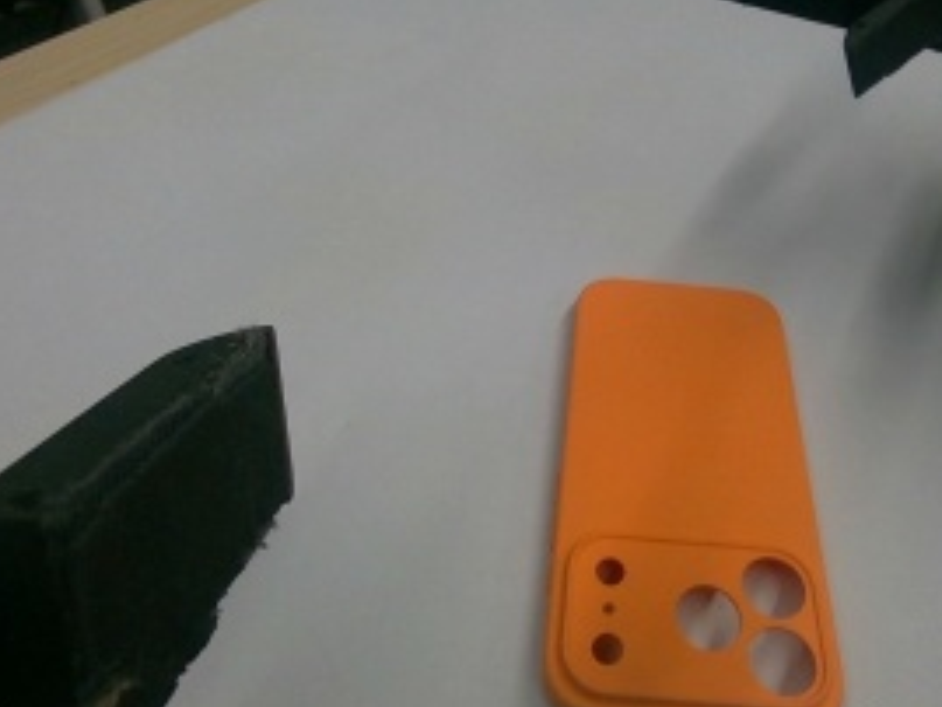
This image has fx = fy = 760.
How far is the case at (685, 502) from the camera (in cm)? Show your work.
True size ≈ 7.5 cm
Opposite edges: (555, 502), (810, 502)
Apparent size = 810 − 555 = 255 px
Depth = focal length × true size ÷ apparent size = 760 × 7.5 ÷ 255 = 22.4 cm
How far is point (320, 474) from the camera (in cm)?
23.0
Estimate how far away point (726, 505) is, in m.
0.219
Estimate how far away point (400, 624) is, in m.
0.201
